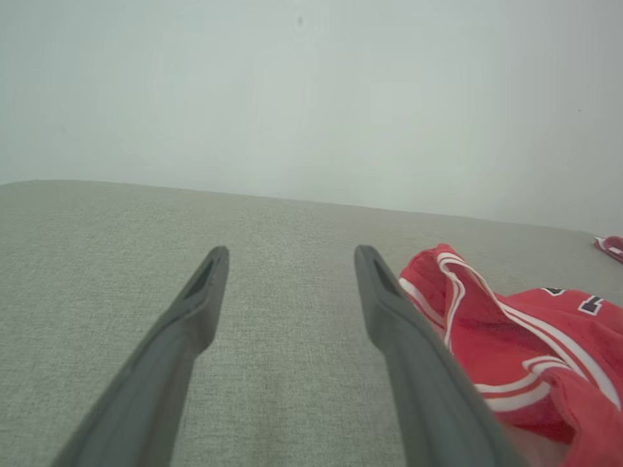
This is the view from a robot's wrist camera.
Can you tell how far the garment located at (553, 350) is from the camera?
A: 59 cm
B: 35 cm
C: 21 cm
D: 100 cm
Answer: C
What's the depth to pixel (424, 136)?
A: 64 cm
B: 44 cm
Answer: A
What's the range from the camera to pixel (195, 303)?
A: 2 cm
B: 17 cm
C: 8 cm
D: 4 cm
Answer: C
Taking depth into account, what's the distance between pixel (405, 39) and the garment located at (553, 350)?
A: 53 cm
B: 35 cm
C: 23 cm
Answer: A
